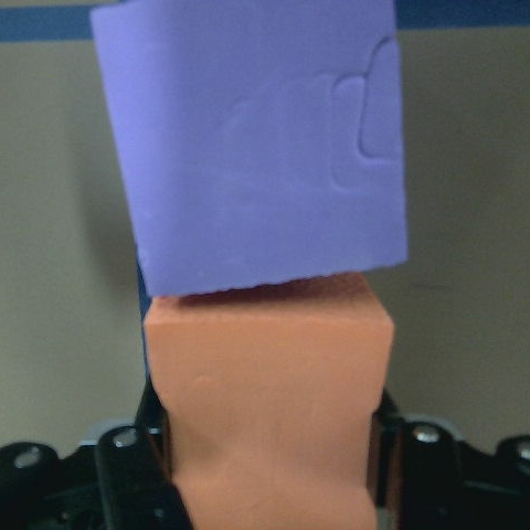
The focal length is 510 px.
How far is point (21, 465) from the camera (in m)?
0.10
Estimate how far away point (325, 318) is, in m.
0.11
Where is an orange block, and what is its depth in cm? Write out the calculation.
Pixel: (264, 374)
Edge pixels: (162, 401), (379, 401)
Apparent size = 379 − 162 = 217 px
True size ≈ 5.1 cm
Depth = focal length × true size ÷ apparent size = 510 × 5.1 ÷ 217 = 12.0 cm
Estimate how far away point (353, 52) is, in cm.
9.4
